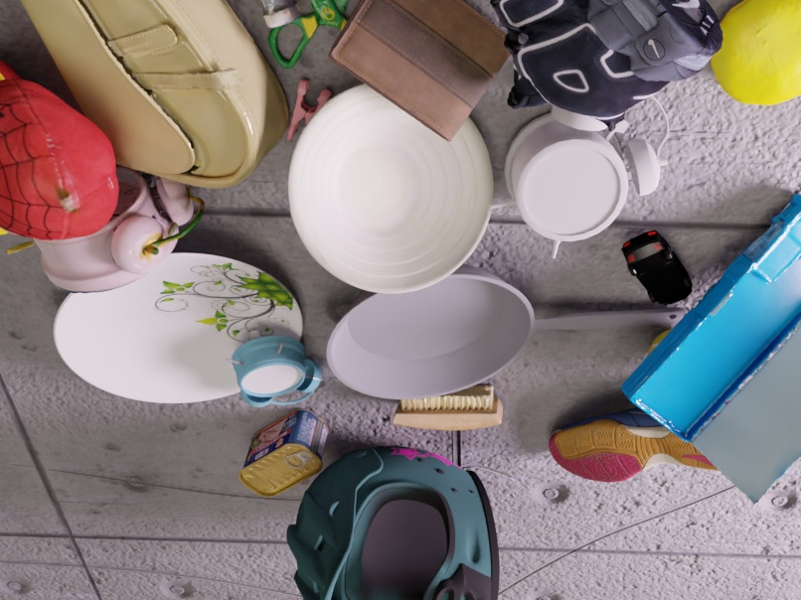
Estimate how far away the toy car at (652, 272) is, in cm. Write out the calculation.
Opposite edges: (636, 236), (678, 301)
Actual size across the view ≈ 7.4 cm
Size in pixels = √((678 - 636)² + (301 - 236)²) = 77 px
Focal length ≈ 910 px
Distance = focal length × actual size / size in pixels = 910 × 7.4 / 77 = 87.5 cm
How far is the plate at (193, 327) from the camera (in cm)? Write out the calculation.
Opposite edges: (75, 374), (287, 291)
Actual size across the view ≈ 22.6 cm
Size in pixels = √((287 - 75)² + (374 - 291)²) = 228 px
Distance = focal length × actual size / size in pixels = 910 × 22.6 / 228 = 90.2 cm
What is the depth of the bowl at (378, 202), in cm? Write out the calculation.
Opposite edges: (365, 84), (365, 291)
Actual size across the view ≈ 17.7 cm
Size in pixels = 291 - 84 = 207 px
Distance = focal length × actual size / size in pixels = 910 × 17.7 / 207 = 77.8 cm
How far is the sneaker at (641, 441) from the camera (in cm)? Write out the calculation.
Opposite edges: (548, 443), (715, 468)
Actual size across the view ≈ 18.2 cm
Size in pixels = √((715 - 548)² + (468 - 443)²) = 169 px
Distance = focal length × actual size / size in pixels = 910 × 18.2 / 169 = 98.0 cm
